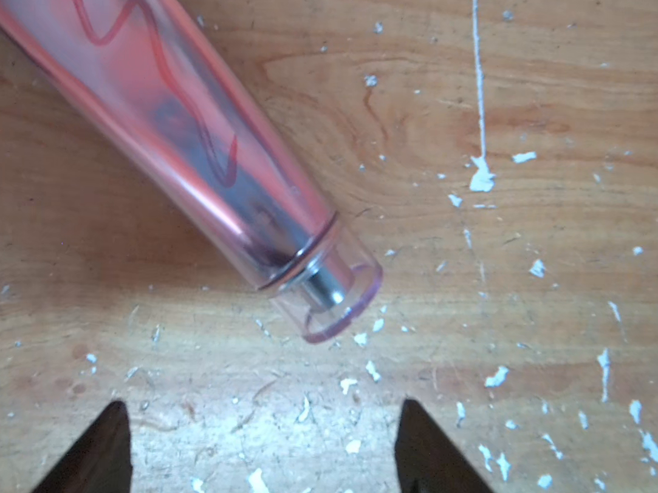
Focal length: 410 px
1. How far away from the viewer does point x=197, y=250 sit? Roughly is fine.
5 in
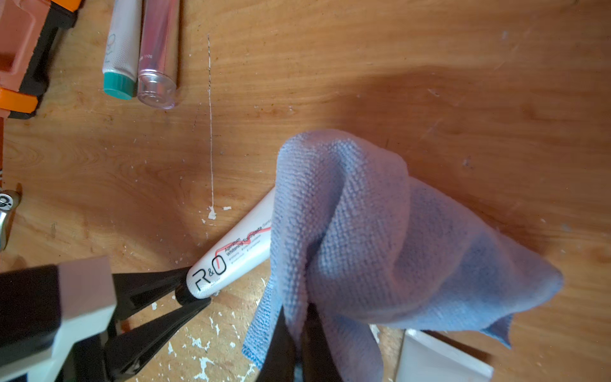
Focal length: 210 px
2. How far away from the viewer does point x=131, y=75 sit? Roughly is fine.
10 in
